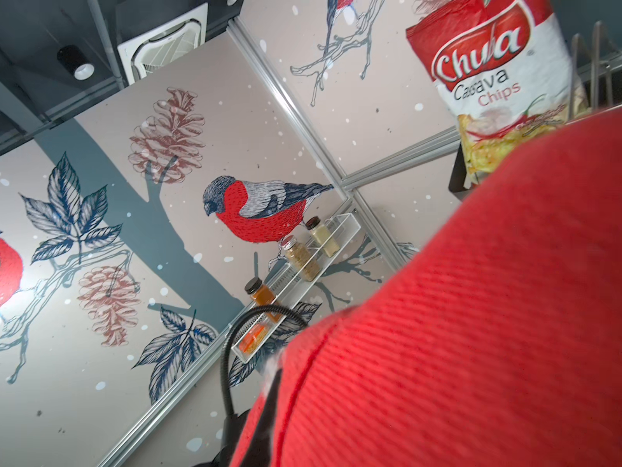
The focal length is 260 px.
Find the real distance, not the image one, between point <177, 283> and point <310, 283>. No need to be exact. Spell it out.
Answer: thirty-three centimetres
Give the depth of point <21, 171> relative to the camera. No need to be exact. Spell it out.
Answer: fifty-one centimetres
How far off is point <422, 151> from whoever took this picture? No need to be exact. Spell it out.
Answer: fifty-eight centimetres
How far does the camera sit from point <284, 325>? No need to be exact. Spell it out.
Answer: seventy-five centimetres
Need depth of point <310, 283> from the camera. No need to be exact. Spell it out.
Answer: sixty-eight centimetres
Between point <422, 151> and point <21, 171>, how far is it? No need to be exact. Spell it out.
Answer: eighty-three centimetres
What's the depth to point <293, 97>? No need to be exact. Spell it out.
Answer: seventy-seven centimetres
